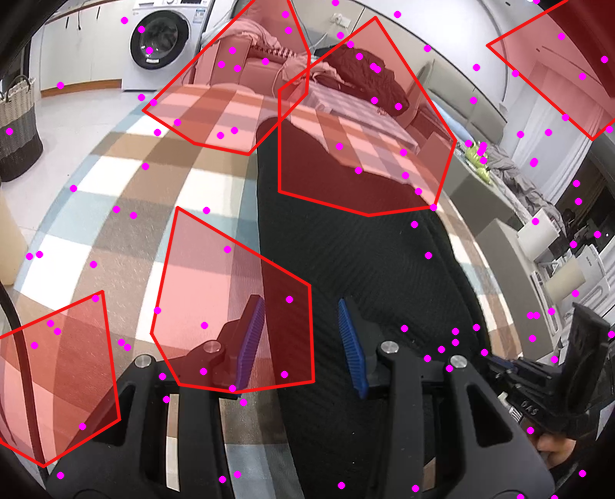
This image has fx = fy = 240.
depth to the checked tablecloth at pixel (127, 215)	20.2 centimeters.
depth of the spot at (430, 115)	249.3 centimeters.
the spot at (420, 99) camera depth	246.7 centimeters.
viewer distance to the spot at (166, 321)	16.1 centimeters.
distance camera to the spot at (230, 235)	23.7 centimeters.
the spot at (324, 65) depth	147.1 centimeters.
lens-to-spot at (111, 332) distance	13.5 centimeters.
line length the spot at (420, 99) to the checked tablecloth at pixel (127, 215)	346.5 centimeters.
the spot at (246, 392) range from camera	15.1 centimeters.
